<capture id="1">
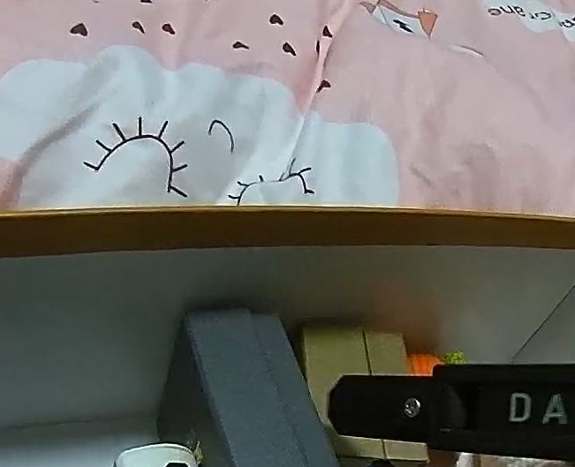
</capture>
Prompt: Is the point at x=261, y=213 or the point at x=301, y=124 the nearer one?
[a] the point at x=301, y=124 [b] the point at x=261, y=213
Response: b

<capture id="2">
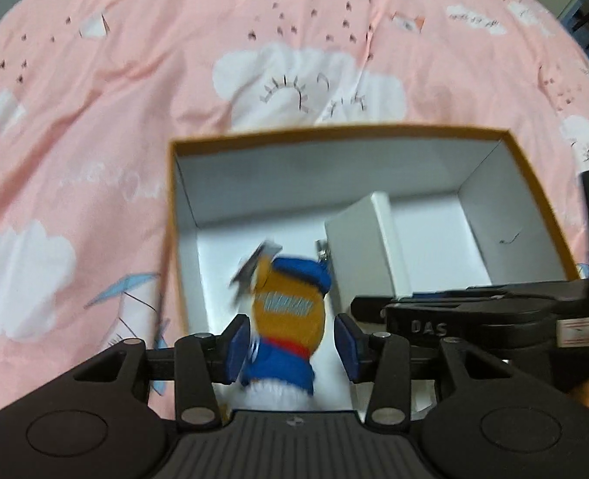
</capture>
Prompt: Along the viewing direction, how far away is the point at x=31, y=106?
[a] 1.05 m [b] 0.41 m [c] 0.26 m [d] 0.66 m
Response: c

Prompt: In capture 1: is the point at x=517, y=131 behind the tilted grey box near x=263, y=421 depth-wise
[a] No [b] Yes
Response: b

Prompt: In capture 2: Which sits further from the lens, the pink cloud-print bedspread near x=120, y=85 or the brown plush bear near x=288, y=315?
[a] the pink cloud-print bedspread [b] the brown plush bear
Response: a

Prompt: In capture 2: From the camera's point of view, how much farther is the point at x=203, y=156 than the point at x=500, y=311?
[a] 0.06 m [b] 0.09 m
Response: b

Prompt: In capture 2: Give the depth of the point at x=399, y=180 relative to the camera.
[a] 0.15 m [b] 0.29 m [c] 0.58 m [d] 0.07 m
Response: b

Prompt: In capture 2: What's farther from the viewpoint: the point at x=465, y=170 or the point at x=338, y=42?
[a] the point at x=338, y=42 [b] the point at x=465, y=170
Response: a

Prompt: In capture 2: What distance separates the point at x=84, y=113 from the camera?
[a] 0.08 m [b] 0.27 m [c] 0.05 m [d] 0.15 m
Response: b

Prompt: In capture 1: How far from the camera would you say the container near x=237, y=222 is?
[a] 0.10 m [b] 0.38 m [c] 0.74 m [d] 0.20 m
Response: d

